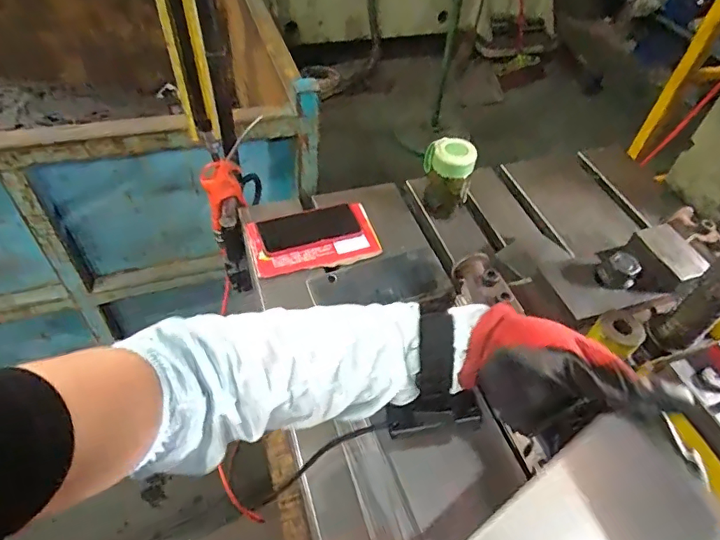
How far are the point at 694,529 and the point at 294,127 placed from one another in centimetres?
94.7

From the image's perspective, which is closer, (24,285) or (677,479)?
(677,479)

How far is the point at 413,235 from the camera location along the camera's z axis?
34.92 inches

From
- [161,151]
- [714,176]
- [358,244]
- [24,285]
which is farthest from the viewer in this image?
[24,285]

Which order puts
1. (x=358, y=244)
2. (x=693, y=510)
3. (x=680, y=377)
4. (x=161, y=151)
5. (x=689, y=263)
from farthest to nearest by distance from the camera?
(x=161, y=151), (x=358, y=244), (x=689, y=263), (x=680, y=377), (x=693, y=510)

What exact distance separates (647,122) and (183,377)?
3.964 feet

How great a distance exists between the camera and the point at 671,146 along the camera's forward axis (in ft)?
3.723

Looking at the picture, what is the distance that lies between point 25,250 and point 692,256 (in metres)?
1.277

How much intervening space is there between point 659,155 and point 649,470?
3.577 ft

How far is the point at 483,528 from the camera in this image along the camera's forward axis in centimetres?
29.6

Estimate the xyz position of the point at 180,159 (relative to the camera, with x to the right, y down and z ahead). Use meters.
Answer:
(-0.384, -0.236, 1.044)

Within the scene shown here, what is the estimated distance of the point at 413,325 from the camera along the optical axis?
34.7cm

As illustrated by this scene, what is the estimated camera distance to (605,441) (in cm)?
30.0

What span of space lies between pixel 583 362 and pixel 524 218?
1.816ft

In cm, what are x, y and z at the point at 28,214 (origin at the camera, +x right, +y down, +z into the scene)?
(-68.1, -11.3, 100.9)

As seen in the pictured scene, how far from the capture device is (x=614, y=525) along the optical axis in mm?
281

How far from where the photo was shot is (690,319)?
473 millimetres

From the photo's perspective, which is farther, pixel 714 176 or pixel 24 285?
pixel 24 285

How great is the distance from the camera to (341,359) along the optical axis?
1.089 feet

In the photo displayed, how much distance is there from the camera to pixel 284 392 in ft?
1.058

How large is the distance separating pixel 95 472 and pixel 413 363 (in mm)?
197

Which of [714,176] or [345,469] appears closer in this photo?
[345,469]

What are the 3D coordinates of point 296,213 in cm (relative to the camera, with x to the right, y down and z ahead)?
(-10.8, -9.6, 83.1)
